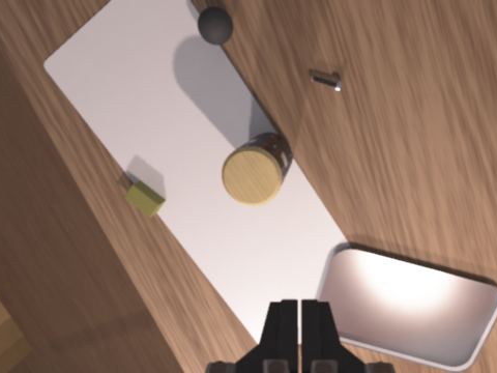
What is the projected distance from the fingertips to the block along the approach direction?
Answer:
It's 342 millimetres.
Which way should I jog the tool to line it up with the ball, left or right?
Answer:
Left!
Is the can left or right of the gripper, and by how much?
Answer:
43 millimetres to the left, roughly.
